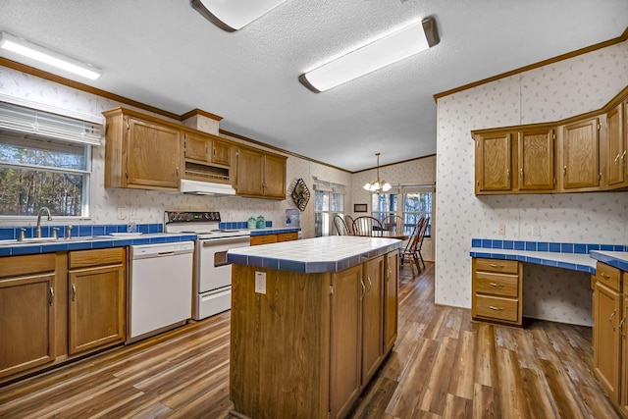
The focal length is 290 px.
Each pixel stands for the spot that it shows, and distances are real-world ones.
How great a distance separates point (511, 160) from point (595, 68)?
3.92ft

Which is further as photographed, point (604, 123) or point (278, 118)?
point (278, 118)

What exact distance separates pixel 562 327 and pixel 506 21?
3.08 m

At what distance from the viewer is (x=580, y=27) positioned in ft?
8.64

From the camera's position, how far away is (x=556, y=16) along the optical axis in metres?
2.46

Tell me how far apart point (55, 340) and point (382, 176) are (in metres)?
7.03

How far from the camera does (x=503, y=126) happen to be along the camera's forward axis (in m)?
3.41

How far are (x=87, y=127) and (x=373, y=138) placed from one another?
14.0 ft

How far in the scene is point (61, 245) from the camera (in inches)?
84.7

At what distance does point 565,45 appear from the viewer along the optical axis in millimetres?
2904

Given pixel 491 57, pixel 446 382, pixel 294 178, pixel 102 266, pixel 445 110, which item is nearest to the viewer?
pixel 446 382

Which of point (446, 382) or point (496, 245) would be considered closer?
point (446, 382)

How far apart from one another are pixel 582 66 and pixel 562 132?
79 centimetres

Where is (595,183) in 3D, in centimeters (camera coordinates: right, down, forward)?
(264, -25, 272)

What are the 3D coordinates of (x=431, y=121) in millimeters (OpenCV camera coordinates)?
(1921, -1447, 4750)

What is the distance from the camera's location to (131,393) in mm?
1861

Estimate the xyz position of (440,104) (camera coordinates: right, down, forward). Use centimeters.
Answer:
(165, -137, 380)

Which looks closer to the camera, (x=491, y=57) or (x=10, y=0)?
(x=10, y=0)

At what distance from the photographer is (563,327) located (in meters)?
3.07

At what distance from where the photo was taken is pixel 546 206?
3266 mm

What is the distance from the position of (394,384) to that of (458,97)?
3.36 meters

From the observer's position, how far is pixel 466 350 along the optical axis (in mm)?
2508

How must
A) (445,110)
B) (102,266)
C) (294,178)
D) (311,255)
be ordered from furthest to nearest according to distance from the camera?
1. (294,178)
2. (445,110)
3. (102,266)
4. (311,255)
